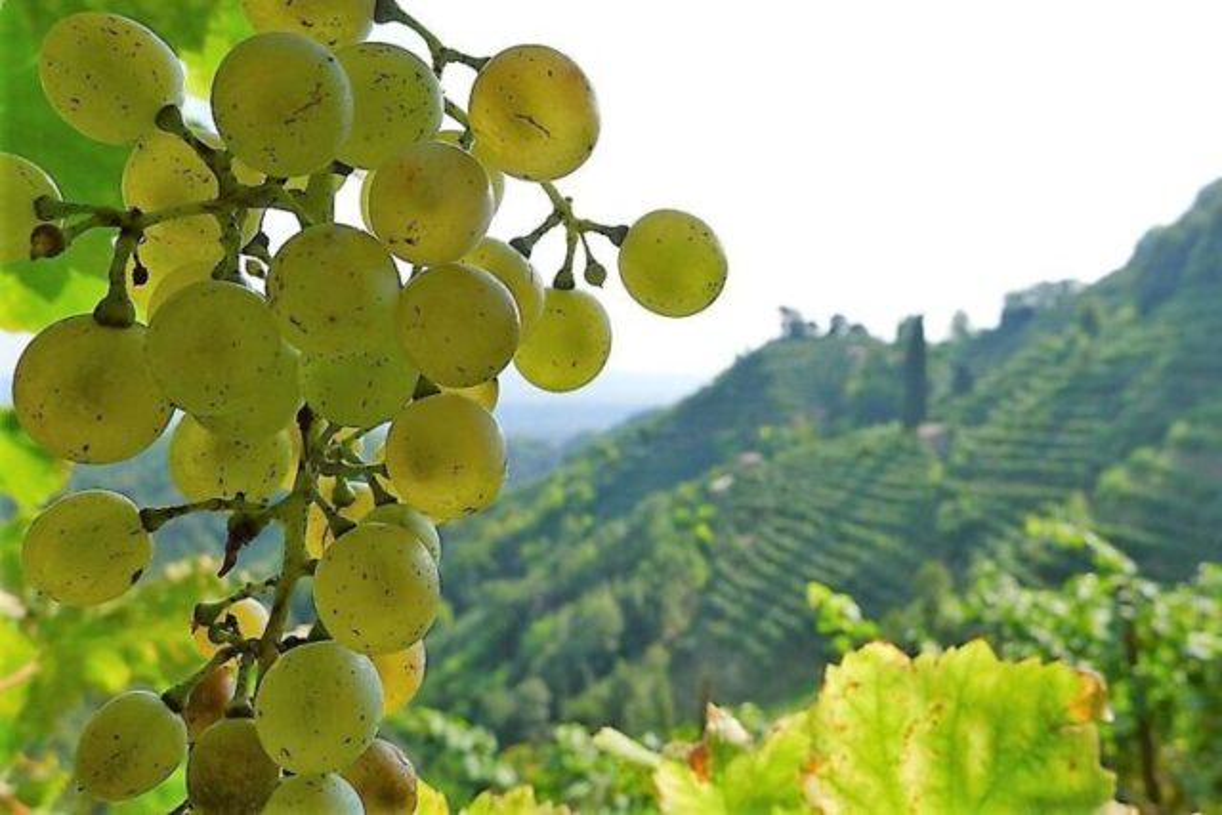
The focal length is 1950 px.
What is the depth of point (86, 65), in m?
0.213
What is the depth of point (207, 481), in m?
0.211
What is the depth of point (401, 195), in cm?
20.0
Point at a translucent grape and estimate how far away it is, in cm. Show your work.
Position in the image: (88, 392)
Edges: (25, 348), (155, 438)
Span in the image = √((155 − 25)² + (438 − 348)²) = 158 px
True span ≈ 1.6 cm
Depth = focal length × true span ÷ span in the image = 1950 × 1.6 ÷ 158 = 19.7 cm
